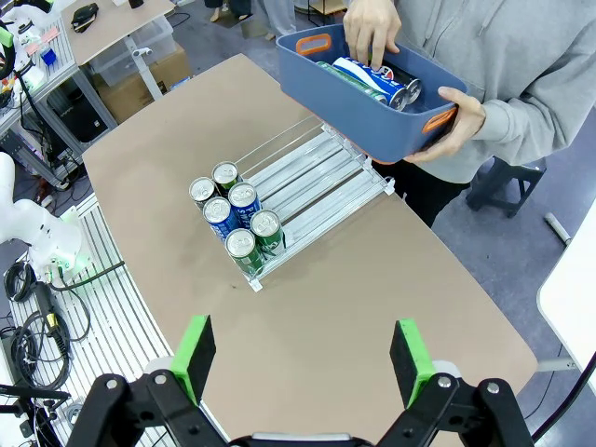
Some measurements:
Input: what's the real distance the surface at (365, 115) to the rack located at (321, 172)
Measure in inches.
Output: 13.0 in
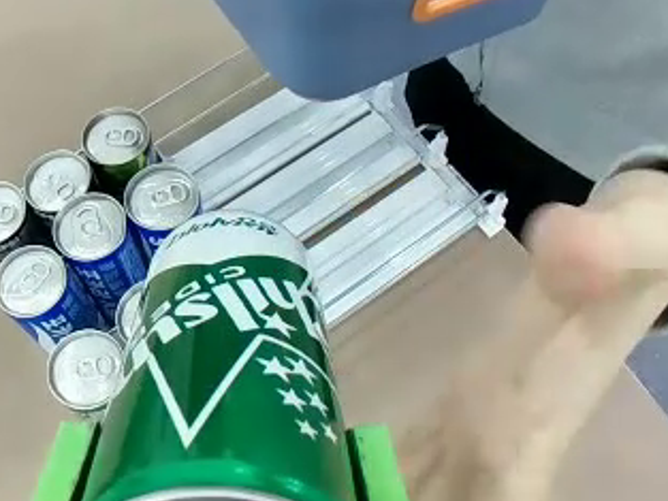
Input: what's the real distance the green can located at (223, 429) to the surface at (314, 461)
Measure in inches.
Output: 0.6 in
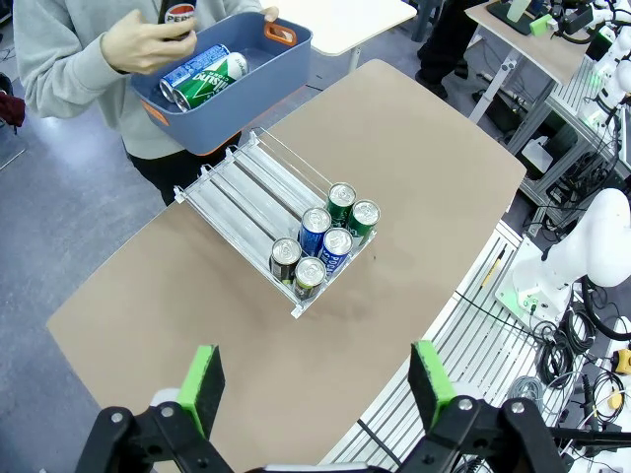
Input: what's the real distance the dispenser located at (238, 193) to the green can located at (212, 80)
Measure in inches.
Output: 11.6 in
